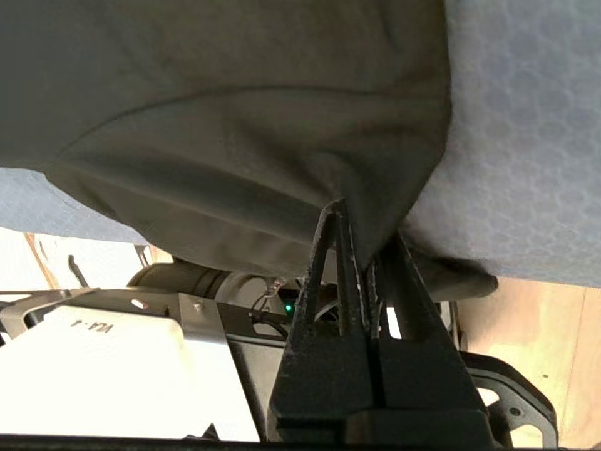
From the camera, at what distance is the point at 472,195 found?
0.127 metres

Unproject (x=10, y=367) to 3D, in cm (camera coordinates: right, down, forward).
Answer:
(-26.1, 12.8, 37.2)

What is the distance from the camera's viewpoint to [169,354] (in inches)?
14.70

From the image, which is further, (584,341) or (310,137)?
(584,341)

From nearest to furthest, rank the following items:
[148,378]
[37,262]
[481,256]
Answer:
[481,256] → [148,378] → [37,262]

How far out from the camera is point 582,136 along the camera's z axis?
10.0cm

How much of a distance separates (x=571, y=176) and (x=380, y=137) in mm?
55

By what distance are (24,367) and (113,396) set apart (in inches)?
3.58

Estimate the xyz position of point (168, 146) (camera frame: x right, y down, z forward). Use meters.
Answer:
(-0.052, -0.031, 0.161)

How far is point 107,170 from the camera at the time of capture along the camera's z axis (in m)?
0.180

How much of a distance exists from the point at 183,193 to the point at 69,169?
68 mm

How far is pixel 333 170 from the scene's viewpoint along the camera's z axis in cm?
13.5

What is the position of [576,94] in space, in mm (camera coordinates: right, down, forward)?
(67, -32, 94)

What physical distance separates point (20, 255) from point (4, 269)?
58 mm

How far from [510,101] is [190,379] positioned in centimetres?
36.3

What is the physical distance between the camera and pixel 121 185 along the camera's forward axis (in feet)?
0.597

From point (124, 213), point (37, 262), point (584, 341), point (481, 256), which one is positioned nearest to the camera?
point (481, 256)

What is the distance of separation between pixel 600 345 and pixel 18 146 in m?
0.849

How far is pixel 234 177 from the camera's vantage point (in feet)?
0.521

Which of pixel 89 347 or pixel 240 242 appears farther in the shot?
pixel 89 347

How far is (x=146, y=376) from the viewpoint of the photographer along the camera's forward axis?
364mm

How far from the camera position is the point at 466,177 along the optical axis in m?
0.124

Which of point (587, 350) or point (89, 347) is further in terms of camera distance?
point (587, 350)
